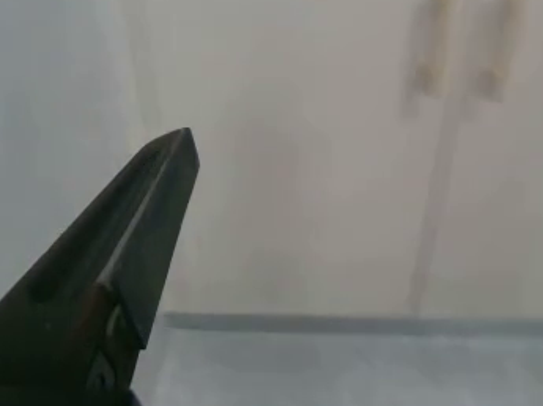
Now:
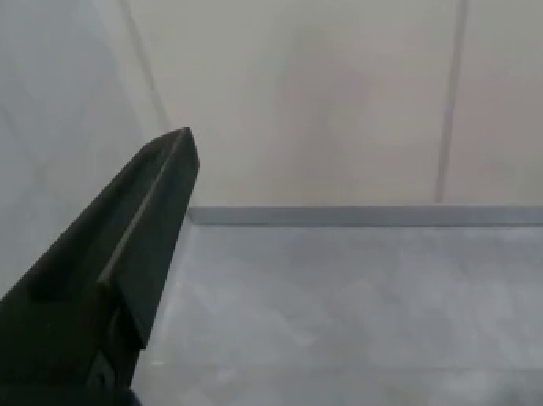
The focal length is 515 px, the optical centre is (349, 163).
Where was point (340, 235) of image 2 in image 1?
[318, 341]
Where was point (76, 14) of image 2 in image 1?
[115, 150]
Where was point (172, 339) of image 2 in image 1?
out of view
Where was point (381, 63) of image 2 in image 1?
[372, 197]
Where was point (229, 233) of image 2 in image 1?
[211, 338]
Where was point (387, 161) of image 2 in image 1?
[369, 277]
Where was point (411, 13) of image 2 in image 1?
[400, 159]
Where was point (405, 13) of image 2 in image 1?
[395, 159]
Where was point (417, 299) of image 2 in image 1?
out of view
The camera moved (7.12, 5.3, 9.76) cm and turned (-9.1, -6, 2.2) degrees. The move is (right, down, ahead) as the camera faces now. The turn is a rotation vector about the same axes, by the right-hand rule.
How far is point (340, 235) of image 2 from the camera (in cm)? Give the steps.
Same point in image 1: (318, 341)
Lens distortion: small
Without the rotation = (318, 341) rotated by (9.1, 6, -2.2) degrees = (377, 253)
Disparity in x = 377 - 340 = 37 px
Pixels from centre = 377 - 349 = 28 px
Depth = (focal length · move right - pixels from centre · move ahead) / disparity = (515 · 7.12 - 28 · 9.76) / 37 = (3666.8 - 273.28) / 37 = 3393.52 / 37 = 91.7 cm
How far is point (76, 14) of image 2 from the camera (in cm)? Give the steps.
Same point in image 1: (115, 150)
Lens distortion: small
Without the rotation = (115, 150) rotated by (9.1, 6, -2.2) degrees = (173, 77)
Disparity in x = 173 - 76 = 97 px
Pixels from centre = 173 - 349 = -176 px
Depth = (focal length · move right - pixels from centre · move ahead) / disparity = (515 · 7.12 - (-176) · 9.76) / 97 = (3666.8 - (-1717.76)) / 97 = 5384.56 / 97 = 55.5 cm
